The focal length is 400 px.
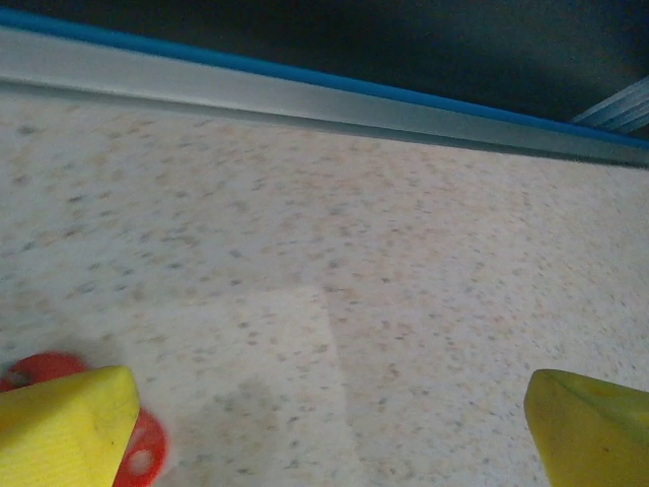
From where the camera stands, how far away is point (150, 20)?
0.161 m

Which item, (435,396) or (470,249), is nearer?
(435,396)

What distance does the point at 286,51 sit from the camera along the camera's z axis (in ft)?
0.647

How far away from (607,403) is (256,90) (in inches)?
6.73

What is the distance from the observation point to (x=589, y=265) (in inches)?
11.29

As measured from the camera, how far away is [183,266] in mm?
137

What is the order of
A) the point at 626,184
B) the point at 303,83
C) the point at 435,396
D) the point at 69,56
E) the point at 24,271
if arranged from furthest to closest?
1. the point at 626,184
2. the point at 303,83
3. the point at 435,396
4. the point at 69,56
5. the point at 24,271

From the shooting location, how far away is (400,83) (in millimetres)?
244

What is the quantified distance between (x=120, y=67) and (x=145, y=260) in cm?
7.9

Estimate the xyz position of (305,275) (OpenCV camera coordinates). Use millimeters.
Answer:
(-8, 13, 161)

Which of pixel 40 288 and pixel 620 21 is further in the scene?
pixel 620 21

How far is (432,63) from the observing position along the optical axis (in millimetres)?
234

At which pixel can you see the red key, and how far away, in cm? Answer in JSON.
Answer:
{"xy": [53, 367], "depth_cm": 10.6}

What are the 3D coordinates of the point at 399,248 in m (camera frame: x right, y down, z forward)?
(0.036, 0.003, 0.192)

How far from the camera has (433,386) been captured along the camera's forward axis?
17.9cm

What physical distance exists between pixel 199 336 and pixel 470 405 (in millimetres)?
132

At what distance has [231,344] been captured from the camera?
138mm
